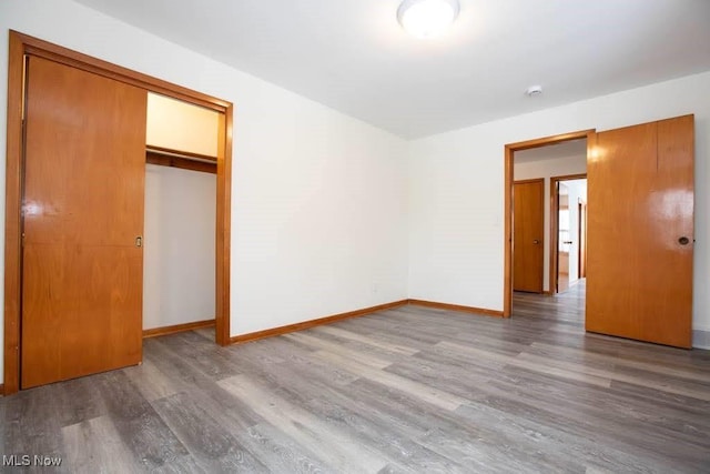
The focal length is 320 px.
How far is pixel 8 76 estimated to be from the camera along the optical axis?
6.25 feet

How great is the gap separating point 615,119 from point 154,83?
448 centimetres

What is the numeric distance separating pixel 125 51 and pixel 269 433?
9.18 feet

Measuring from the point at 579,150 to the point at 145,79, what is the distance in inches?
247

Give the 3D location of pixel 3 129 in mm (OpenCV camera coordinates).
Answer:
(-2112, -647, 1900)

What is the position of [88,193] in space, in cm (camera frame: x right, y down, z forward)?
(-188, -30, 222)

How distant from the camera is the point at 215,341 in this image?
301 centimetres

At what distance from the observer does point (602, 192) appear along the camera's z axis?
3381 millimetres

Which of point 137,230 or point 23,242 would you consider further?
point 137,230

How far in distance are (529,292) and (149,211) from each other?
21.2 feet

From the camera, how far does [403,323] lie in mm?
3824

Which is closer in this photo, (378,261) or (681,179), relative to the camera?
(681,179)

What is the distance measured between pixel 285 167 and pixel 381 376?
2.27 m

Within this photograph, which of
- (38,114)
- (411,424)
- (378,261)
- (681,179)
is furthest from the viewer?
(378,261)

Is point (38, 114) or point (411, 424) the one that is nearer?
point (411, 424)

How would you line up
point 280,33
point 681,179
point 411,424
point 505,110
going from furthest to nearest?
1. point 505,110
2. point 681,179
3. point 280,33
4. point 411,424

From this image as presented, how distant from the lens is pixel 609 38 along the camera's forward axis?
2.43m

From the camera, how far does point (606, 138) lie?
3.36 m

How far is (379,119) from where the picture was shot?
4262 mm

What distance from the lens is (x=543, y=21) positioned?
226 centimetres

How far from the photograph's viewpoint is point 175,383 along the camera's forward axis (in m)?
2.15

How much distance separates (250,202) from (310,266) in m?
1.02

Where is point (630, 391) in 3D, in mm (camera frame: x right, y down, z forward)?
(1814, 1014, 2078)
